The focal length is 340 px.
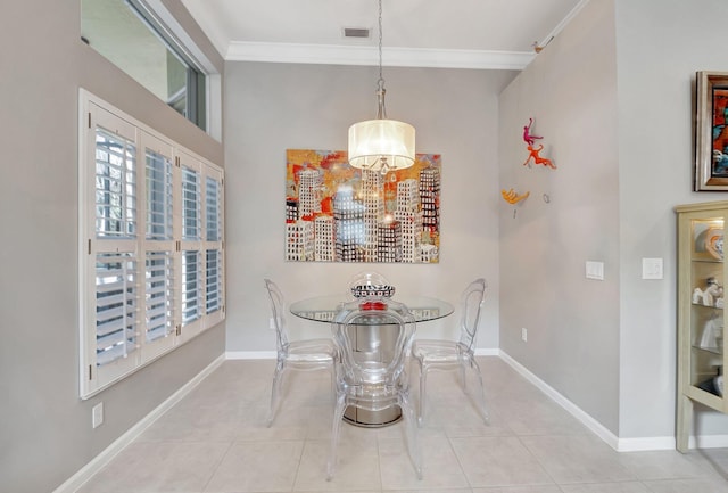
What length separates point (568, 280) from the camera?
2.49 m

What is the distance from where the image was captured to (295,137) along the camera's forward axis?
11.7 feet

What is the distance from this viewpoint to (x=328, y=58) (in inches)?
138

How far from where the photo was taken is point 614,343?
2.04 metres

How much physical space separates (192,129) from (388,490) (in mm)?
2966

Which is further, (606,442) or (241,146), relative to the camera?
(241,146)

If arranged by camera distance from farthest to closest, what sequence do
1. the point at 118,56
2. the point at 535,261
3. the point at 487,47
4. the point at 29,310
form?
the point at 487,47 → the point at 535,261 → the point at 118,56 → the point at 29,310

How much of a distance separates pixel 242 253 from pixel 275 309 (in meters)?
1.39

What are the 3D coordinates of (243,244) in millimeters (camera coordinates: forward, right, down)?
(3541, -1254, -24)

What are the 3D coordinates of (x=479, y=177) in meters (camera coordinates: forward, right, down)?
(3.66, 1.25, -0.75)

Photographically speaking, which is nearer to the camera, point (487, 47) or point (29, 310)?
point (29, 310)

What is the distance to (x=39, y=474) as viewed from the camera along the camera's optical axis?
1.49 m

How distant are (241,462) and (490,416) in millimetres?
1660

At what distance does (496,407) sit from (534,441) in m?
0.44

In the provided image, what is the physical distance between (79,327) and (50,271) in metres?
0.32

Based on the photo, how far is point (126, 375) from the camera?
6.57 ft

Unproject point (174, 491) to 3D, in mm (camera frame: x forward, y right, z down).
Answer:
(1688, -944, 1218)

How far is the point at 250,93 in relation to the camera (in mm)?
3529

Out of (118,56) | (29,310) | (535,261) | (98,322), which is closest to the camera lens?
(29,310)

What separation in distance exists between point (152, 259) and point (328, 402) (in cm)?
162

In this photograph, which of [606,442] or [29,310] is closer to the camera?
[29,310]

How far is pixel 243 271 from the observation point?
3.55 m

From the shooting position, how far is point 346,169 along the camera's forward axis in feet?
11.7
